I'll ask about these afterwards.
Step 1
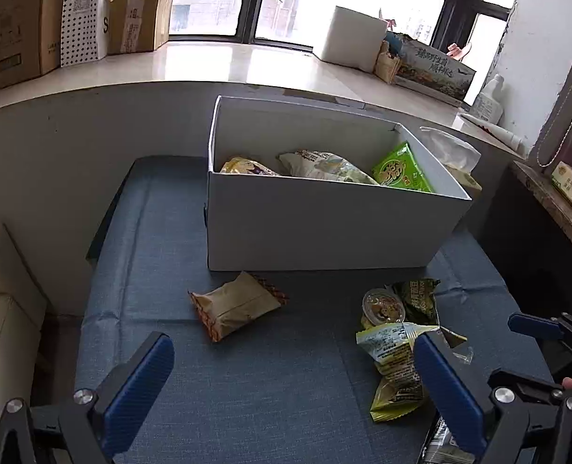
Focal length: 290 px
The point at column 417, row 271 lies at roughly 35.6 centimetres from the camera.
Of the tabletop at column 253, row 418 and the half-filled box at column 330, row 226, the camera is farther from the half-filled box.
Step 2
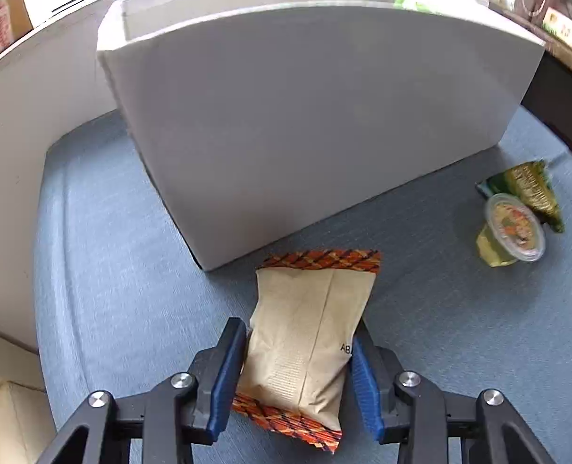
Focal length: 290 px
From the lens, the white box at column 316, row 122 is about 10.6 centimetres away.
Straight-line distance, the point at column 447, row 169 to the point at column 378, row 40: 14.5 centimetres.
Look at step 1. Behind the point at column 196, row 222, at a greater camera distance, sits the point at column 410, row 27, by 47.7 centimetres.
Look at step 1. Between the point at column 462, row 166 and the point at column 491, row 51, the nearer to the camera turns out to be the point at column 462, row 166.
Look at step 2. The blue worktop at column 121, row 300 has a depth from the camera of 14.0 centimetres.
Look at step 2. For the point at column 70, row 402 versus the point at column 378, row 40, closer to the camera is the point at column 378, row 40.
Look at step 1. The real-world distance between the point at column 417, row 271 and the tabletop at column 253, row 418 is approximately 27.6 centimetres.
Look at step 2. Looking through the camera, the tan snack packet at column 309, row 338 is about 10.5 centimetres away.
